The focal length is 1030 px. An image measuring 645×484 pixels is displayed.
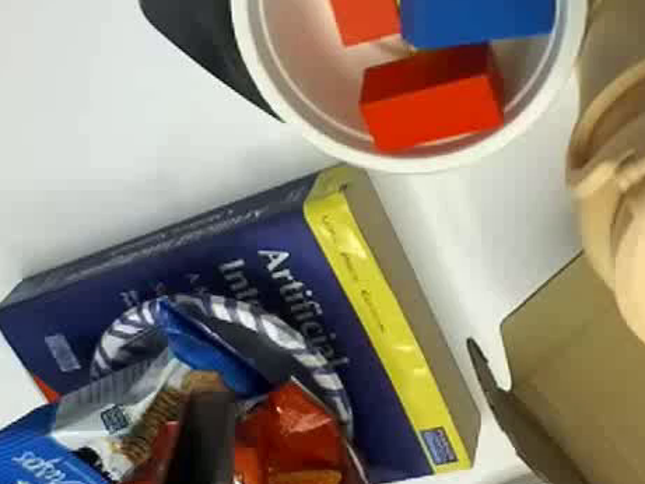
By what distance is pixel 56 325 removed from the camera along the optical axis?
0.599m

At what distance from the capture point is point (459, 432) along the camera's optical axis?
572 millimetres

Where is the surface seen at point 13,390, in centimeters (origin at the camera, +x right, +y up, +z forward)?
(-21.2, -10.2, 69.4)

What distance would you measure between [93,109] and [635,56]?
33.2 centimetres

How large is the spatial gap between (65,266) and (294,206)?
6.77 inches

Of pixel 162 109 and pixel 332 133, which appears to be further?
pixel 162 109

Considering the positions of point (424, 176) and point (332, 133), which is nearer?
point (332, 133)

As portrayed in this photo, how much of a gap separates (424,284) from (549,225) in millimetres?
78

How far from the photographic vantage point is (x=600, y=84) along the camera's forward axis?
1.112ft

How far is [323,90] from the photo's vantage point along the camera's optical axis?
1.625 ft

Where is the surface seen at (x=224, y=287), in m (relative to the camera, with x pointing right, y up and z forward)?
(-0.054, -0.025, 0.559)

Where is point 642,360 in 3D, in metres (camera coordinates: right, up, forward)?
(0.153, -0.057, 0.490)

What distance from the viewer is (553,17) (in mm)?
446

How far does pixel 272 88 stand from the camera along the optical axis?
48.3cm

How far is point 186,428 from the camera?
14.1cm

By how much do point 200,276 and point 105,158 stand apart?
9.1cm

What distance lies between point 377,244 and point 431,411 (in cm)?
10.3

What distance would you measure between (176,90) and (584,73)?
0.242 metres

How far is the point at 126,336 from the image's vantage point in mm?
546

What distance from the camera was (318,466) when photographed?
523 millimetres
